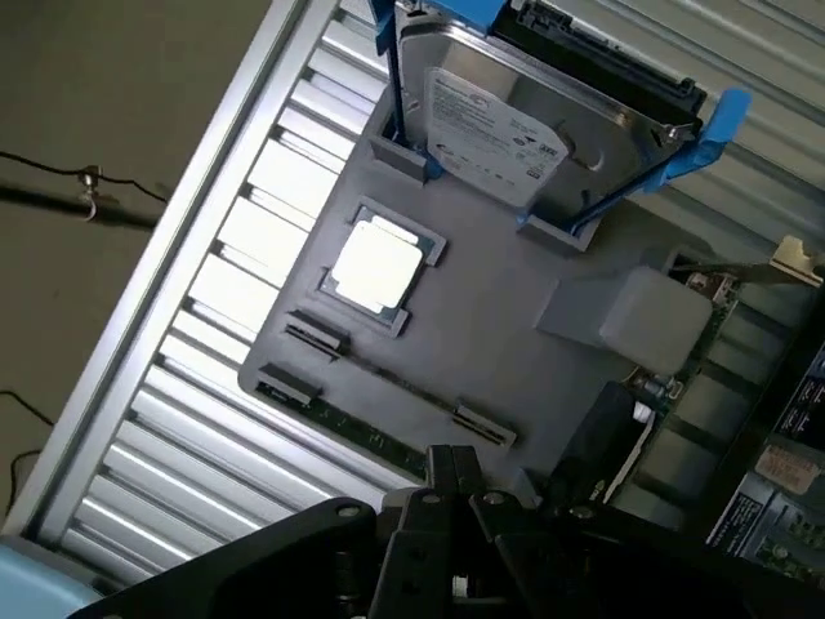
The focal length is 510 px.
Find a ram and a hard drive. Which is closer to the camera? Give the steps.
Ram: at (338, 422), depth ≈ 29.1 cm
Hard drive: at (516, 116), depth ≈ 18.1 cm
Depths: 18.1 < 29.1
Closer to the camera: hard drive
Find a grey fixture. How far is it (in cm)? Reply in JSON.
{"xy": [503, 323], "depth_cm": 29.8}
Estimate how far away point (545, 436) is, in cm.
29.9
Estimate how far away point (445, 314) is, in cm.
29.9
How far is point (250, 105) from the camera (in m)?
0.313
